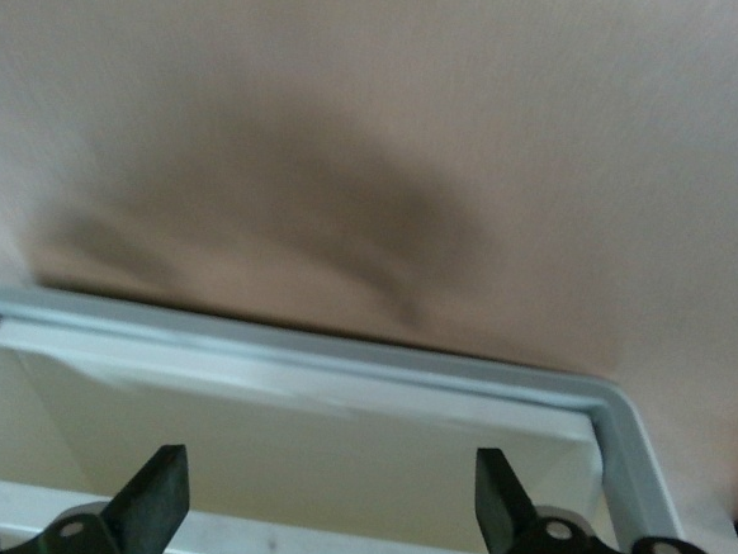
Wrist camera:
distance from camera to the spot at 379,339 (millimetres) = 213
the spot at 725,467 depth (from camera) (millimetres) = 245
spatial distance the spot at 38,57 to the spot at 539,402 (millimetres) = 217
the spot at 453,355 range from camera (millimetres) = 214
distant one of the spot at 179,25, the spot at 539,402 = spot at 539,402
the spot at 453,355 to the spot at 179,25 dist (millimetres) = 157
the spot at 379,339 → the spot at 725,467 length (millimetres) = 190
